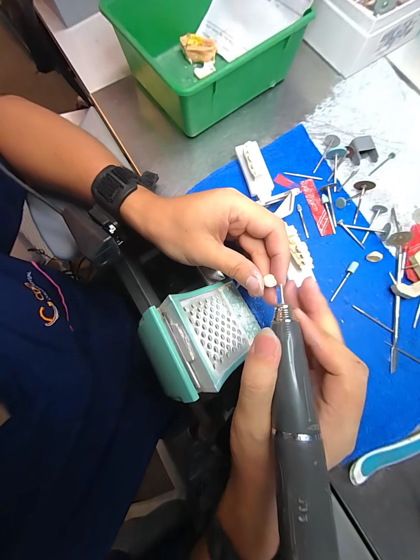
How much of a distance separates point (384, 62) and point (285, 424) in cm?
45.2

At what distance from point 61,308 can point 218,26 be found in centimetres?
41.8

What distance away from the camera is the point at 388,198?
0.249 meters

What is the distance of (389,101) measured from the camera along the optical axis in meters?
0.280

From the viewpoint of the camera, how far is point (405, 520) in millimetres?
189

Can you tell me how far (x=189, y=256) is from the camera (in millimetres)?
184

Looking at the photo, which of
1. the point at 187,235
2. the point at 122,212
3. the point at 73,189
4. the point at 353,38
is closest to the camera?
the point at 187,235

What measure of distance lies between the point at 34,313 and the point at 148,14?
0.384 metres

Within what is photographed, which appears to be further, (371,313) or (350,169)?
(350,169)

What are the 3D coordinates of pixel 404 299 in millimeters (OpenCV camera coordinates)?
(198, 20, 222)

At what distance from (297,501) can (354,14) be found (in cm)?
44.3

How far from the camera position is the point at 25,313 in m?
0.244

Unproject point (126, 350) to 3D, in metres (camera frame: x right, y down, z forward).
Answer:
(-0.135, 0.114, 0.352)

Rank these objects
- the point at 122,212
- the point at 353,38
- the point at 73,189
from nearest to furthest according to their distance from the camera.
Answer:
the point at 122,212
the point at 73,189
the point at 353,38

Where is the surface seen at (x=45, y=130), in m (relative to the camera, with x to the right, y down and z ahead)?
(-0.163, -0.148, 0.217)

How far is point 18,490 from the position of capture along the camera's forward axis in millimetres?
169

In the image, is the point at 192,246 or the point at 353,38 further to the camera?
the point at 353,38

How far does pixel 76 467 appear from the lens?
21.2 cm

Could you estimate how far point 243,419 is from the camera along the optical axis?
0.135 m

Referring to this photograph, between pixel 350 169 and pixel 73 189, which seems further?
pixel 350 169

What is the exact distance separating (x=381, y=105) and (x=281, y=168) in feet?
0.543

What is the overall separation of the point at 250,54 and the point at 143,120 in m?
0.141

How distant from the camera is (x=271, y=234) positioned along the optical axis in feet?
0.546
